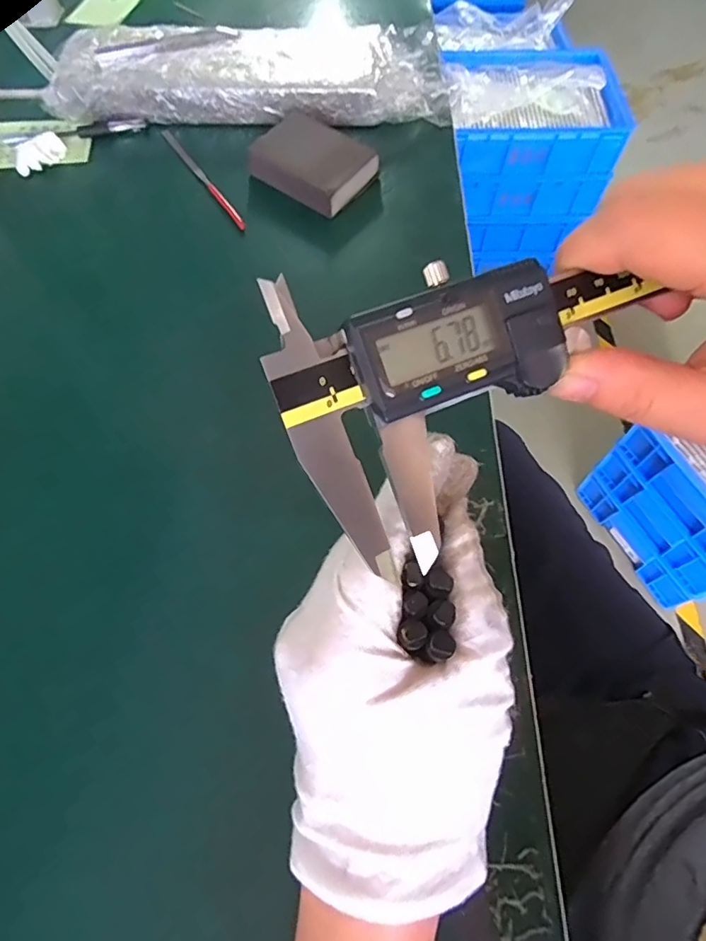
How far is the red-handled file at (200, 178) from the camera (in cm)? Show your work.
Edges: (163, 129), (245, 229)
Physical span ≈ 11.7 cm
Span in the image = √((245 − 163)² + (229 − 129)²) = 129 px
Focal length ≈ 540 px
Depth = focal length × physical span / span in the image = 540 × 11.7 / 129 = 49.0 cm
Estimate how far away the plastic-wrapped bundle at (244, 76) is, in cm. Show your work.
Edges: (54, 76), (442, 76)
Physical span ≈ 37.3 cm
Span in the image = 442 − 54 = 388 px
Depth = focal length × physical span / span in the image = 540 × 37.3 / 388 = 51.9 cm
